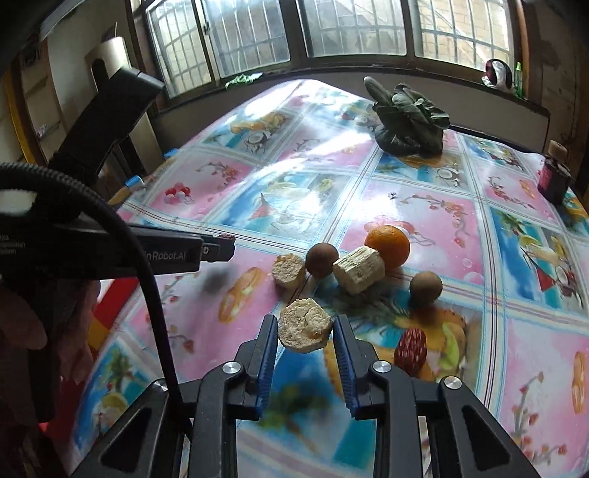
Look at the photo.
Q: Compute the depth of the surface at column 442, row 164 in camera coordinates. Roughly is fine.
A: Roughly 29 cm from the viewpoint.
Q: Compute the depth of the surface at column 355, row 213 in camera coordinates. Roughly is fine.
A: Roughly 23 cm from the viewpoint.
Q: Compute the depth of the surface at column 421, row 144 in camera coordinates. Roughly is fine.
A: Roughly 31 cm from the viewpoint.
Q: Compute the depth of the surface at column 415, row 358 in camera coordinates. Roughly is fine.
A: Roughly 11 cm from the viewpoint.
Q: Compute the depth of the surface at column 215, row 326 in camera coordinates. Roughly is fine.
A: Roughly 16 cm from the viewpoint.
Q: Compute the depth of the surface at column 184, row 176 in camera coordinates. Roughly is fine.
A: Roughly 34 cm from the viewpoint.
